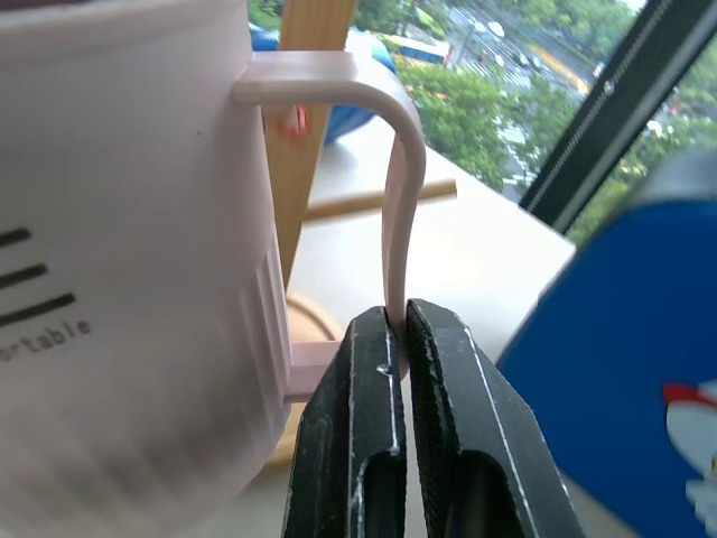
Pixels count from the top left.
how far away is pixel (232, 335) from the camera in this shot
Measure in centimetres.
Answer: 8.8 centimetres
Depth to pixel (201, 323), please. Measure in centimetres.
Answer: 8.1 centimetres
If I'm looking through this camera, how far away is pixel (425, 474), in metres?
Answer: 0.071 metres
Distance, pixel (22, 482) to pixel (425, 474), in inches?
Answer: 3.0 inches
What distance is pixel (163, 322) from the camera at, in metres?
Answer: 0.076 metres
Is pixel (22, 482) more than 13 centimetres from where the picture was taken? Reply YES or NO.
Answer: NO
